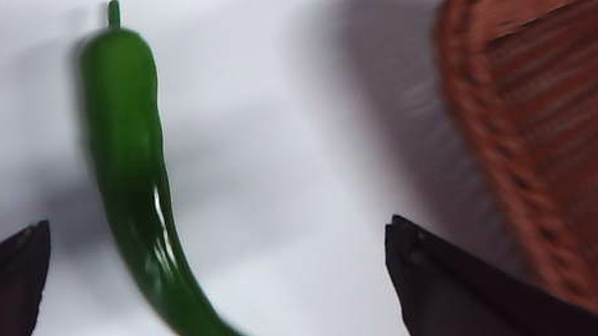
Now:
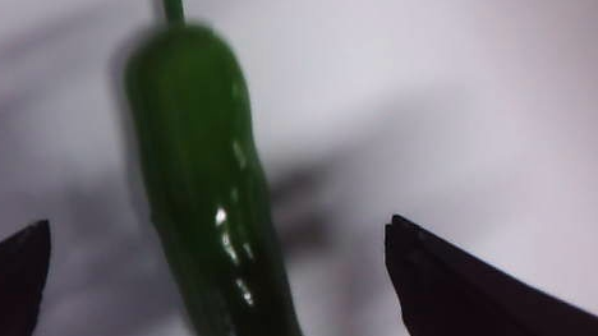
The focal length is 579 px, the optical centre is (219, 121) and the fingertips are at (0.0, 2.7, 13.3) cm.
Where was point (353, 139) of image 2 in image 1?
[221, 125]
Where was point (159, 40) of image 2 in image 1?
[103, 34]
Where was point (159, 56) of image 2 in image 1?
[107, 48]
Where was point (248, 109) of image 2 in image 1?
[155, 83]
